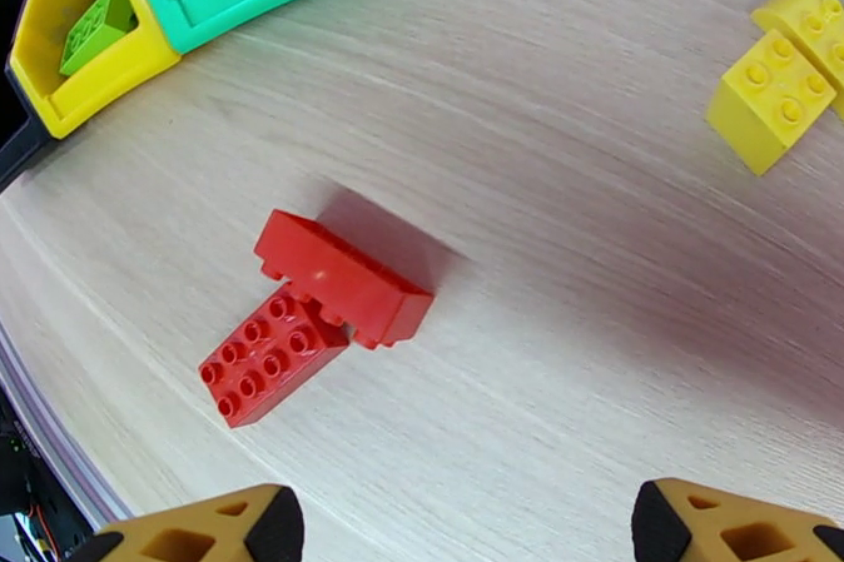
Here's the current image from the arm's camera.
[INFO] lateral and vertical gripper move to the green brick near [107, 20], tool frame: 200 millimetres to the left, 100 millimetres up
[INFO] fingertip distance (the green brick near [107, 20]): 297 millimetres
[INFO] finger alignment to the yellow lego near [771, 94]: 97 millimetres to the right, 65 millimetres up
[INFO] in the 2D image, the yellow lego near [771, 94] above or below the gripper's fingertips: above
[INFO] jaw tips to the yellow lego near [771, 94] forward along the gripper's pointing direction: 90 millimetres
